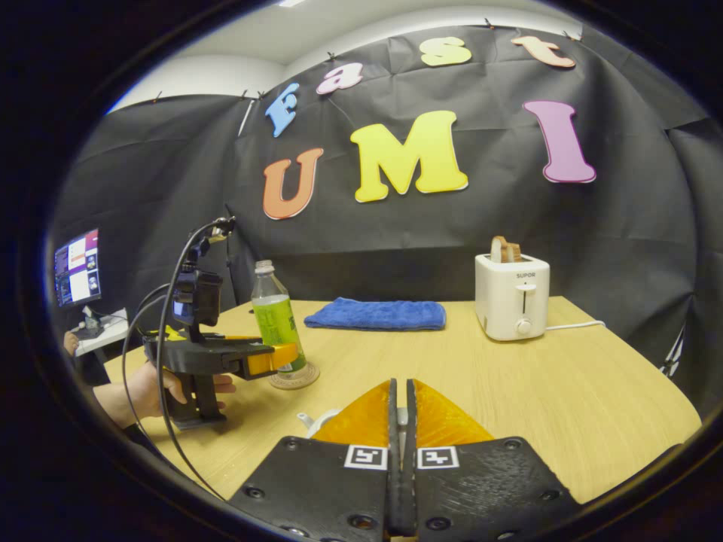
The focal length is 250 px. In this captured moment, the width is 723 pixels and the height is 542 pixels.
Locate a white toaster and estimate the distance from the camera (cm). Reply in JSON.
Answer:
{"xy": [513, 296], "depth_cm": 35.7}

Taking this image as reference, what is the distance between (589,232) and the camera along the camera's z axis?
403 millimetres

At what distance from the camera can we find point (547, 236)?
48.1cm

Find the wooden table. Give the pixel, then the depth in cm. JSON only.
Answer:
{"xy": [562, 392], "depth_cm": 19.3}

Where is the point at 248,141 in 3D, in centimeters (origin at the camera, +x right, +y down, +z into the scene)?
(-65.3, -78.0, 100.6)

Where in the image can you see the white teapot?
(315, 421)

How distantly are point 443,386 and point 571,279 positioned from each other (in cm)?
51.7

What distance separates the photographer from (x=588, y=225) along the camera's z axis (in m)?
0.400

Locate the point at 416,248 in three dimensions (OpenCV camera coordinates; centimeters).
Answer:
(15.3, -7.5, 66.5)

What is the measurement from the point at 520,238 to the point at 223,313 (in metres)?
1.012

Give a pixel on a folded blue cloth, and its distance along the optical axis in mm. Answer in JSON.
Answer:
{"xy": [373, 314], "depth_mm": 598}

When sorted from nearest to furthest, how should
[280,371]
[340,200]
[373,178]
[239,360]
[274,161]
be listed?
[239,360]
[280,371]
[373,178]
[340,200]
[274,161]

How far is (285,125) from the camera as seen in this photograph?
88.4 cm

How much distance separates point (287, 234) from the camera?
88.5 cm

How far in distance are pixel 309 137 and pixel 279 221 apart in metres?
0.408

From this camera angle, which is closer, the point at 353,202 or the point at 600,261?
the point at 600,261

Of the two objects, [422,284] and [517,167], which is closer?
[517,167]

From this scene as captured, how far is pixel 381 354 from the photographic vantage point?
42.3 cm

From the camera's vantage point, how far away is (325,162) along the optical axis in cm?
78.3

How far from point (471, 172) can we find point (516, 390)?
1.949 ft

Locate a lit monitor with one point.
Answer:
(76, 267)

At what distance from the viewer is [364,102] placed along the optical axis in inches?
26.68
